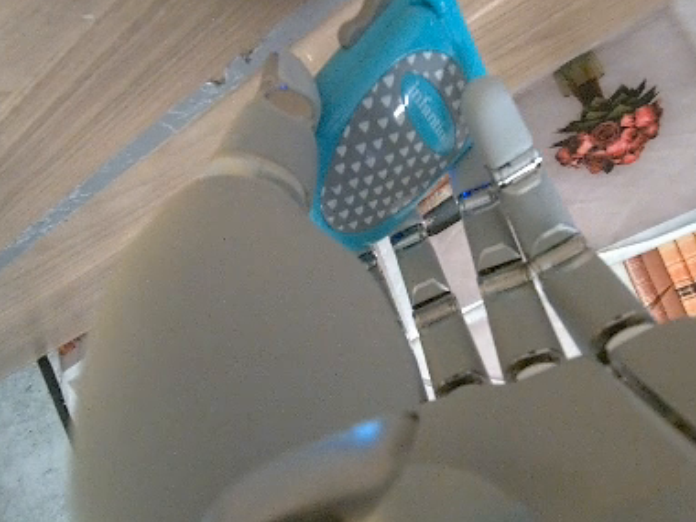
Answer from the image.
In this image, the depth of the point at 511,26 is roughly 32.4 centimeters.
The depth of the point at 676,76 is 35.4 centimeters.
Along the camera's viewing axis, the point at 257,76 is 26.5 centimeters out.
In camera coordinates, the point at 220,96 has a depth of 27.1 centimeters.
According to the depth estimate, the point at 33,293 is 46.7 centimeters from the camera.
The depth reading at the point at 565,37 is 37.0 centimeters.
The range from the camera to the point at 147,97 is 24.8 centimeters.
